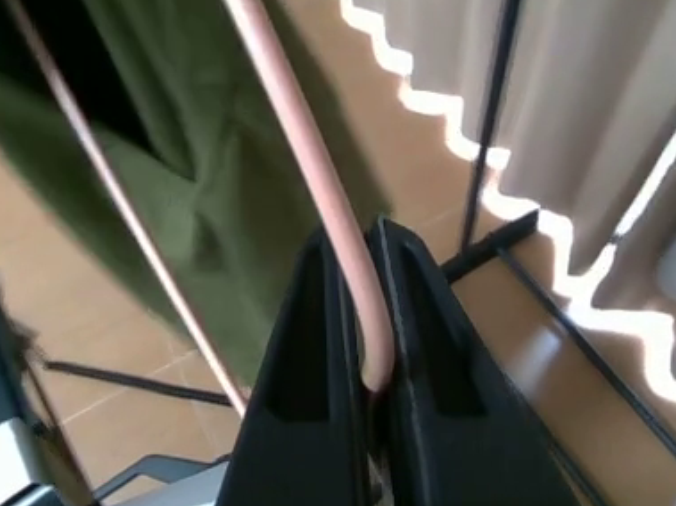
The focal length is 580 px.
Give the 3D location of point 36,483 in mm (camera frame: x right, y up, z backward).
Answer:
(-192, -147, -355)

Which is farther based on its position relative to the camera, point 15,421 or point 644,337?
point 644,337

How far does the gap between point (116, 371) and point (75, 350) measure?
0.397 feet

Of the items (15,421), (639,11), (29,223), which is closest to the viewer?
(15,421)

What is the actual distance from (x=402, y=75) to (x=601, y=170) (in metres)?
0.60

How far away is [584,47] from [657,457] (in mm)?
672

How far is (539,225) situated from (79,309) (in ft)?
3.33

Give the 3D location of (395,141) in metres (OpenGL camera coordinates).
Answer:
(0.128, 0.253, -1.322)

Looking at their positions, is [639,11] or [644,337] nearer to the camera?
[639,11]

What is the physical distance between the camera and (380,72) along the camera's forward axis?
140.6 cm

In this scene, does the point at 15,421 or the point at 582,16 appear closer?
the point at 15,421

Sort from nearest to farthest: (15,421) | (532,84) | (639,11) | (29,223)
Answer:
(15,421), (639,11), (532,84), (29,223)

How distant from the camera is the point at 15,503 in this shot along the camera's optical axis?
0.35 metres

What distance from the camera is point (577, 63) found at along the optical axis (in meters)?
0.83

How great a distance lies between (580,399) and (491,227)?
377 millimetres

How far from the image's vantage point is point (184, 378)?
115.8 centimetres

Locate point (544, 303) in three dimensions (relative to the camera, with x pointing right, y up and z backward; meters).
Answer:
(0.392, -0.097, -1.112)

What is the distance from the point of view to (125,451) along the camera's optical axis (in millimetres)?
1124

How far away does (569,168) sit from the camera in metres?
1.00

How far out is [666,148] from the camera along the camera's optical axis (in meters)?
0.76

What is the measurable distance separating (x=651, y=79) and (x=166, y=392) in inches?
38.82

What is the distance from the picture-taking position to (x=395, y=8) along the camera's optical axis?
1.19 meters

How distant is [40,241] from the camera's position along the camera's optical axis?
1.39m
